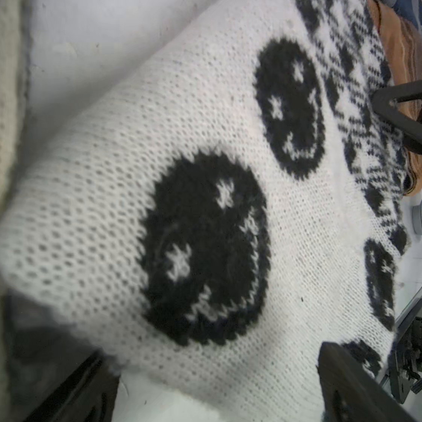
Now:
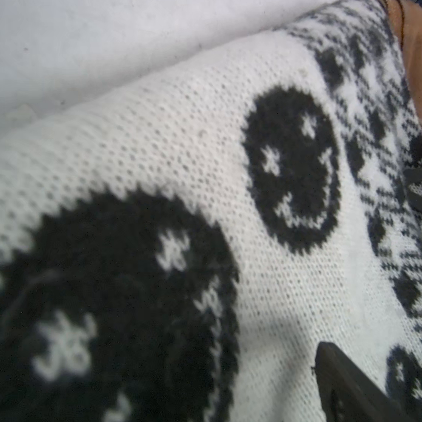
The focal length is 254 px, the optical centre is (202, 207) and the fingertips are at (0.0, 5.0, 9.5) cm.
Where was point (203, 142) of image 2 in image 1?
[230, 103]
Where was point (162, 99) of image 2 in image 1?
[192, 69]
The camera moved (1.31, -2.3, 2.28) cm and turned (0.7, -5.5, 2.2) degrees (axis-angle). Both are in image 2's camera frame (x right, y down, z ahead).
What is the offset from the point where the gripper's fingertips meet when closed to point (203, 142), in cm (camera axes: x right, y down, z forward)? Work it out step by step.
In image 1: (230, 103)
Lens distortion: small, but non-square pixels can throw off triangulation
Estimated depth: about 8.7 cm
Right of the camera = (x - centre x) * depth / focal length = (203 - 202) * 8.7 / 254 = 0.0 cm
Down from the camera = (y - centre y) * depth / focal length = (142 - 207) * 8.7 / 254 = -2.2 cm
From the fingertips = (right, down, depth) - fingertips = (0.0, -2.2, 8.7) - (0.0, 5.0, 9.5) = (0.0, -7.2, -0.8) cm
Would closing now pinch that exact spot? no
